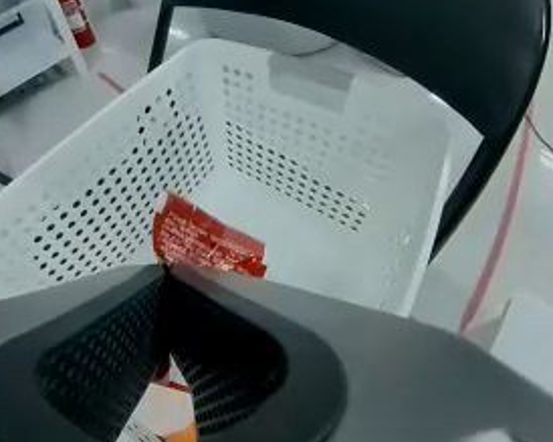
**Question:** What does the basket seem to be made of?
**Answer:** It seems to be made of plastic.

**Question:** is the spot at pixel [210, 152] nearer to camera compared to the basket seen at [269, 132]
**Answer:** nope

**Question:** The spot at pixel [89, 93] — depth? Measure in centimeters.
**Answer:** 108.4 centimetres

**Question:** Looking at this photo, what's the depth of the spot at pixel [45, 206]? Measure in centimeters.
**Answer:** 21.0 centimetres

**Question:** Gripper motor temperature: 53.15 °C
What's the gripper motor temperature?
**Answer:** 53.15 °C

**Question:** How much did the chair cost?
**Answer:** Can't tell from the photo.

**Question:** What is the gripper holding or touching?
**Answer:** It seems to be holding a crinkled red packet with pale printing between its fingertips.

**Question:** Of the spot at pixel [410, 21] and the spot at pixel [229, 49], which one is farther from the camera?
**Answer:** the spot at pixel [229, 49]

